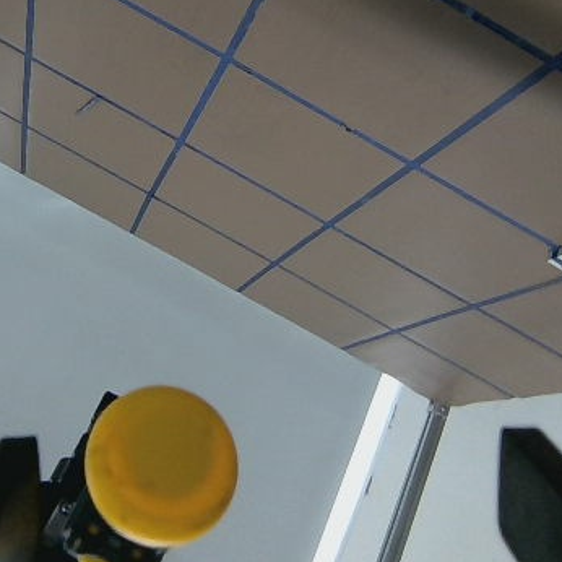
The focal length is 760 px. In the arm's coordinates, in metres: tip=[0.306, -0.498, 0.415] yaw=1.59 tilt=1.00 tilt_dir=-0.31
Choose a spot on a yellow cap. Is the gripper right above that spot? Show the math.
Yellow cap: at (161, 465)
Spot straight below the gripper: above the picture
Offset right in the picture: about -0.025 m
Offset up in the picture: about -0.047 m
Picture right, in the arm's axes = (cos(yaw), sin(yaw)) = (cos(1.59), sin(1.59)) = (-0.019, 1.000)
Picture up, in the arm's axes = (-sin(yaw), cos(yaw)) = (-1.000, -0.019)
Move = offset right * picture right + offset up * picture up = -0.025 * (-0.019, 1.000) + (-0.047) * (-1.000, -0.019) = (0.047, -0.024) m
Goal = tip + move = (0.306, -0.498) + (0.047, -0.024) = (0.353, -0.522) m
Distance to move = sqrt(0.047^2 + (-0.024)^2) = 0.053 m
Lined up (within 0.02 m)? 0.053 >= 0.02, so no
